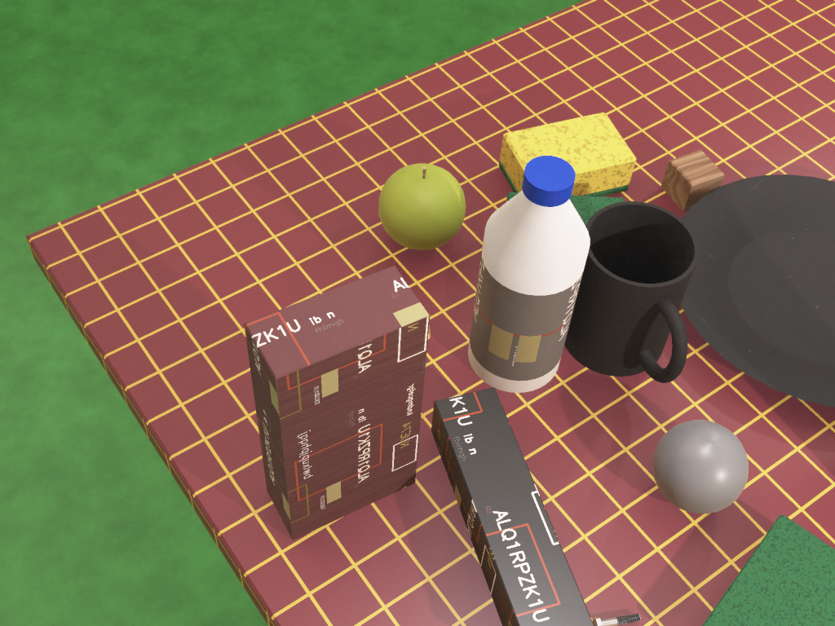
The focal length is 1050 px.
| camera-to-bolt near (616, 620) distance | 0.635m |
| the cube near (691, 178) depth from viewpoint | 0.838m |
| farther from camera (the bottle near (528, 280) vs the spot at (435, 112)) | the spot at (435, 112) |
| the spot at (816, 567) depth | 0.640m |
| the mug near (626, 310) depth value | 0.696m |
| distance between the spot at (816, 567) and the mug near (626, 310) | 0.197m |
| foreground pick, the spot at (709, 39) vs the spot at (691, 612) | the spot at (691, 612) |
